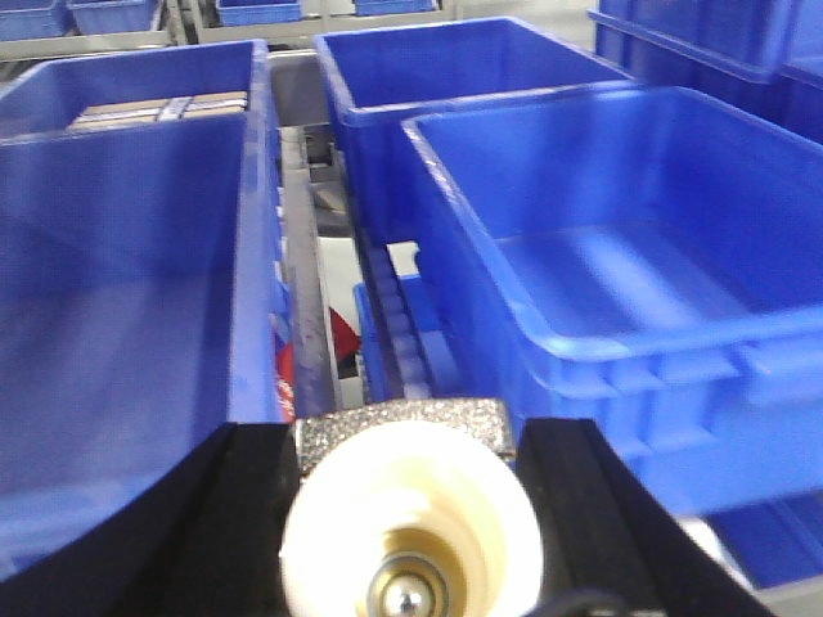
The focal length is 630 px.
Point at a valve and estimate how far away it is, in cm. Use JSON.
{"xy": [412, 514], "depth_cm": 11.3}
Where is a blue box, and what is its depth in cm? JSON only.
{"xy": [617, 257], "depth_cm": 71.6}
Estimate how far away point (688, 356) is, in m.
0.344
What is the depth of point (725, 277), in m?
0.665
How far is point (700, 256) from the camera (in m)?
0.701
